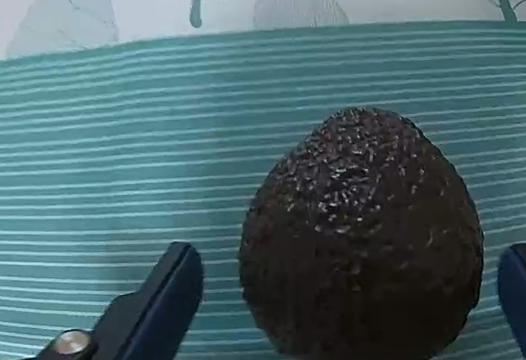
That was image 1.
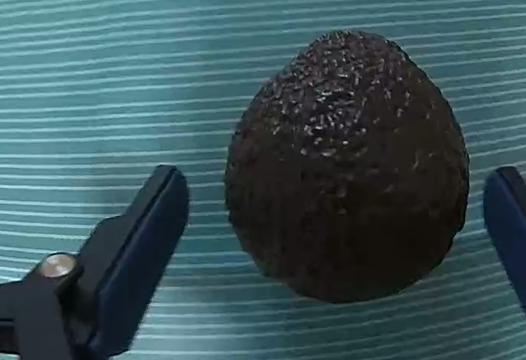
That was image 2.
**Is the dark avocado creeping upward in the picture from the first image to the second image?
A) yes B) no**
A

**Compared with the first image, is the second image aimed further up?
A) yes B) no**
B

